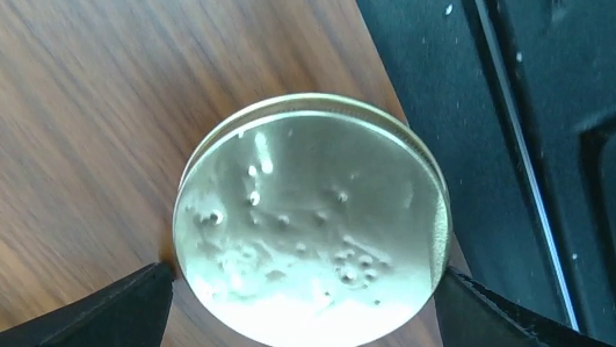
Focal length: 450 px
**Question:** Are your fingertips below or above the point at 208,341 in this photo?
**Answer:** Above

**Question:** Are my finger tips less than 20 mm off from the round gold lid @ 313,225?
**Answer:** No

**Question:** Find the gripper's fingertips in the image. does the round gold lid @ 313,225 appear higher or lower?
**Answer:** Higher

